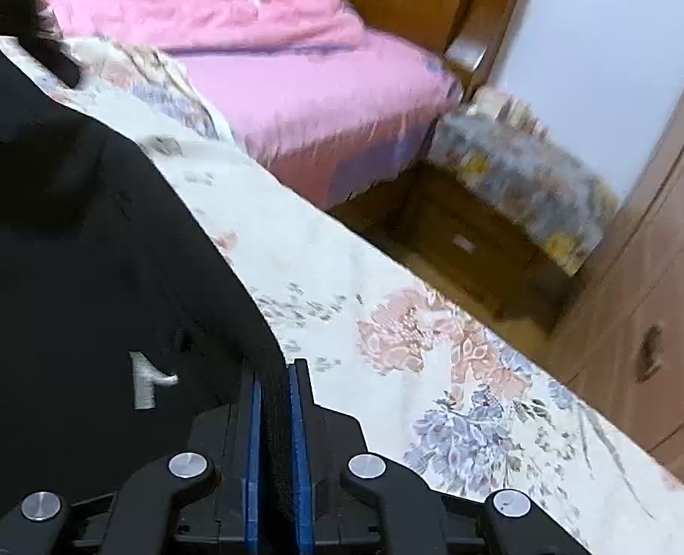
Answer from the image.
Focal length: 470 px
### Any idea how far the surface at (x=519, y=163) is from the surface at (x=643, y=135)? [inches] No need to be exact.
Just about 21in.

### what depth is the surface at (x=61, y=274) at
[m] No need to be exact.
Roughly 0.18m from the viewpoint.

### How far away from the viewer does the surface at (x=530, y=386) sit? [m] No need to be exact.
The camera is 0.29m from the surface at (x=530, y=386).

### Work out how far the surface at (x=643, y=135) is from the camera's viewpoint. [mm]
Estimated at 1225mm.

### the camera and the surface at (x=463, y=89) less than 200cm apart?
yes

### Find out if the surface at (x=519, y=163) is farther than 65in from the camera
no

